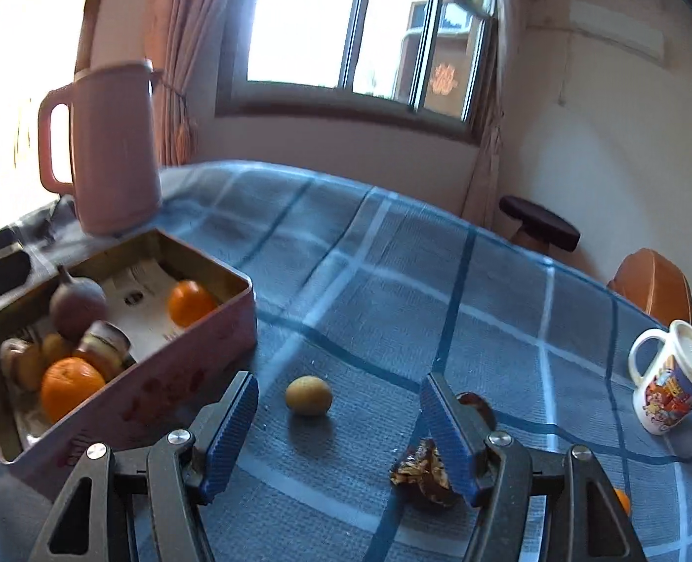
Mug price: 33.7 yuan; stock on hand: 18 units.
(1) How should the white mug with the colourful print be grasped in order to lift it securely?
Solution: Firmly by its handle, kept upright
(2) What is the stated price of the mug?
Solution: 33.7 yuan
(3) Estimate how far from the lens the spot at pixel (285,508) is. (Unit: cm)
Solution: 11.7 centimetres.
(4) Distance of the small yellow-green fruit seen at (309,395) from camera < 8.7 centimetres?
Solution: Nope.
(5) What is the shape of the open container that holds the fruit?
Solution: The open container is rectangular.
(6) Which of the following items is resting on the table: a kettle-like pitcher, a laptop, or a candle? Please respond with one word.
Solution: Pitcher
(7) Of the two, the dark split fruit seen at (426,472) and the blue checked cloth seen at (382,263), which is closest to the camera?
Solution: The dark split fruit.
